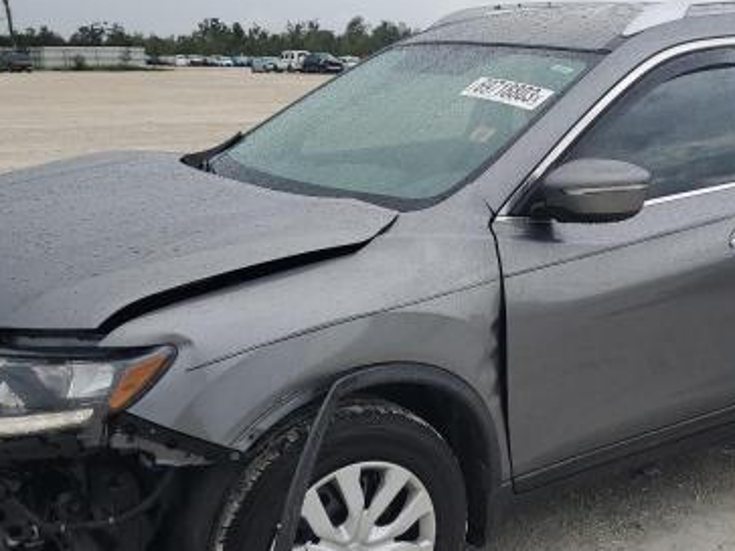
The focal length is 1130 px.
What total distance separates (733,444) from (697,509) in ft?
2.36

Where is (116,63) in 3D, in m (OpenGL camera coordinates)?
(-14.43, 12.18, -67.90)

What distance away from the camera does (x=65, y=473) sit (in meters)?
2.69

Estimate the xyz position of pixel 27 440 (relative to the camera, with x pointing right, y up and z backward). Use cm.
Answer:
(-76, -37, -258)

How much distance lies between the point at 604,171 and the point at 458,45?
3.62ft

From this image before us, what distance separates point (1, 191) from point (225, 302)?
49.2 inches

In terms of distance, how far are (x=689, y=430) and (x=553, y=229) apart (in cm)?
93

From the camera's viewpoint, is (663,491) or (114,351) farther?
(663,491)

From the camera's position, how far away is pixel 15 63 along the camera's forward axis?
60942mm

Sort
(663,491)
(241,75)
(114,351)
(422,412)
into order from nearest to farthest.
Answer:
(114,351) → (422,412) → (663,491) → (241,75)

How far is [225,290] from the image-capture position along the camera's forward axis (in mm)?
2737

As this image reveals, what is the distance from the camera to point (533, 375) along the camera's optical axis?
10.4 feet

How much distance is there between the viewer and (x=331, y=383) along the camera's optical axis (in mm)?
2796

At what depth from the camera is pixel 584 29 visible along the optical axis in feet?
12.1

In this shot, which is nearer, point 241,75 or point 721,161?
point 721,161

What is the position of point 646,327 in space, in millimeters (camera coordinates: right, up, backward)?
(842, -154, -3360)

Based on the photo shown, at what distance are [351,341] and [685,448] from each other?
4.70ft

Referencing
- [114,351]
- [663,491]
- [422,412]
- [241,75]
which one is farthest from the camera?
[241,75]

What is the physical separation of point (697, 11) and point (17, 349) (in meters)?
2.39

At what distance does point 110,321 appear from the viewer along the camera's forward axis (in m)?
2.61

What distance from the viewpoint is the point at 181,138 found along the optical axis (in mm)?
17039

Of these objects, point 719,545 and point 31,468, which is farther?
point 719,545

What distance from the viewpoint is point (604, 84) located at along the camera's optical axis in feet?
11.1
